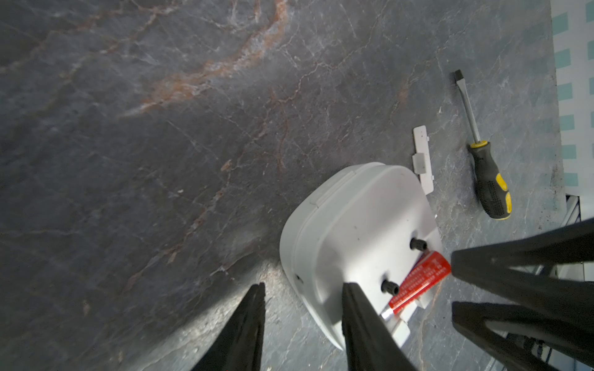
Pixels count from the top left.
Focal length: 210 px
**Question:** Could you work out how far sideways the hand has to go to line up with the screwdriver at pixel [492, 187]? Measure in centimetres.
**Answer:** Right: 20.2 centimetres

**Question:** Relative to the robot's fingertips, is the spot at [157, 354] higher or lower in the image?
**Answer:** Lower

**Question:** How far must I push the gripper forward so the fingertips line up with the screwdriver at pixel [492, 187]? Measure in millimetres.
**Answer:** 129 millimetres

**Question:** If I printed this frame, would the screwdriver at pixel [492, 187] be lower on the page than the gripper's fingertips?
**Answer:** No

